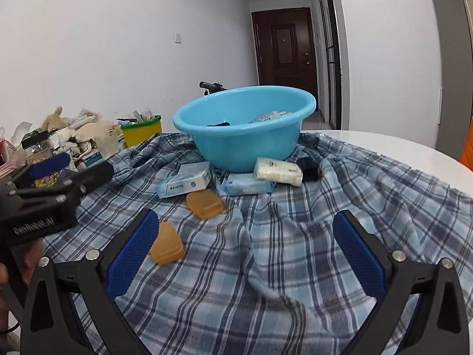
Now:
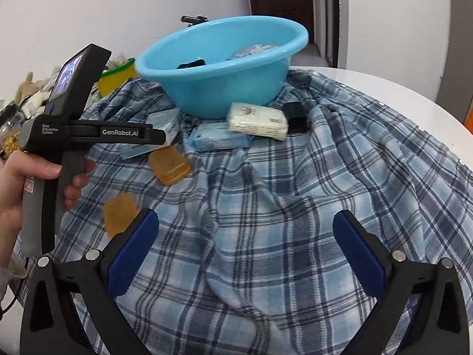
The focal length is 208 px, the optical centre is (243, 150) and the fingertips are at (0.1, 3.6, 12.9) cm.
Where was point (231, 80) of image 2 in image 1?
[255, 139]
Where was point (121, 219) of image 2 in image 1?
[162, 246]
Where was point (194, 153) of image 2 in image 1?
[227, 196]
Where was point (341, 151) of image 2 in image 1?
[346, 190]
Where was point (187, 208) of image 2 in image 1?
[225, 233]
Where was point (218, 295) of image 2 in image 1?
[259, 290]
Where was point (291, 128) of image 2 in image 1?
[305, 177]
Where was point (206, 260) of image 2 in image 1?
[248, 265]
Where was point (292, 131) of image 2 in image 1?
[305, 179]
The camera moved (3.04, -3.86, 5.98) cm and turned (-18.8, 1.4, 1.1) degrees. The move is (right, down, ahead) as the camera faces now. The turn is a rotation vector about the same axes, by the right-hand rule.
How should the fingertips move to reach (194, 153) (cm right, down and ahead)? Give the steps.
Same point in image 1: (227, 196)
Lens distortion: small
With the camera's turn undone = (227, 196) rotated by (18.8, -1.4, -1.1) degrees = (222, 127)
Disparity in x = 222 − 194 = 28 px
Pixels from centre = 222 − 243 = -21 px
Depth = (focal length × move right − pixels from centre × move ahead) / disparity = (208 × 3.04 − (-21) × 5.98) / 28 = (632.32 − (-125.58)) / 28 = 757.9 / 28 = 27.1 cm
Right of the camera = (x − centre x) × depth / focal length = (194 − 243) × 27.1 / 208 = -6.4 cm
Down from the camera = (y − centre y) × depth / focal length = (153 − 150) × 27.1 / 208 = 0.4 cm
Offset = (right, down, depth) − fingertips = (-6.4, 0.4, 27.1) − (0.1, 3.6, 12.9) = (-6.5, -3.2, 14.2) cm
If I closed now, would that point be between the fingertips? no
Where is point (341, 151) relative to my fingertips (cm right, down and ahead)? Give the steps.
Same point in image 1: (346, 190)
Lens distortion: too large to triangulate
Estimated depth ≈ 23.1 cm
Right of the camera ≈ 11.8 cm
Down from the camera ≈ 0.0 cm
Offset = (right, down, depth) − fingertips = (11.8, 0.0, 23.1) − (0.1, 3.6, 12.9) = (11.7, -3.6, 10.2) cm
If I closed now, would that point be between the fingertips? no
